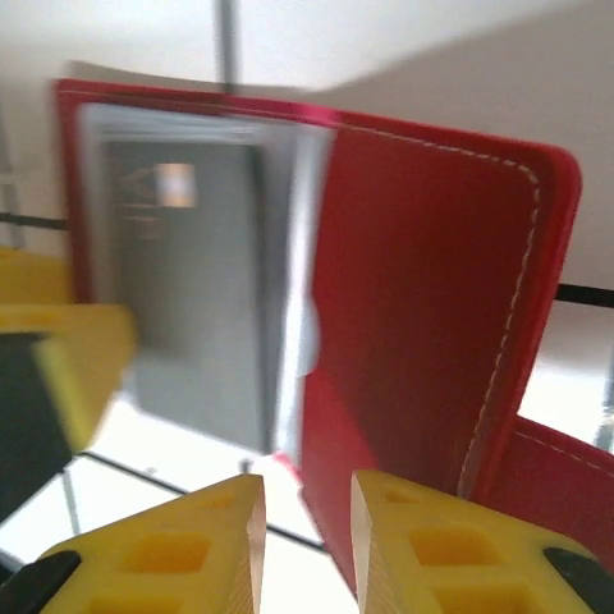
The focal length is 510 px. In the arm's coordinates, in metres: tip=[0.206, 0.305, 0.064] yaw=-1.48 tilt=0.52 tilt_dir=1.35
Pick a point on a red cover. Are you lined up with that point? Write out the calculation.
Red cover: pixel (445, 224)
Where the gripper would land: (372, 418)
Gap right in the picture ~ 0.013 m
Gap up in the picture ~ 0.047 m
Picture right, in the arm's axes = (cos(yaw), sin(yaw)) = (cos(-1.48), sin(-1.48)) = (0.091, -0.996)
Picture up, in the arm's axes = (-sin(yaw), cos(yaw)) = (0.996, 0.091)
Move = gap right * picture right + gap up * picture up = 0.013 * (0.091, -0.996) + 0.047 * (0.996, 0.091) = (0.048, -0.009) m
Target = tip + move = (0.206, 0.305) + (0.048, -0.009) = (0.254, 0.296) m
Distance to move = sqrt(0.048**2 + (-0.009)**2) = 0.049 m
Lined up (within 0.02 m)? 0.049 >= 0.02, so no
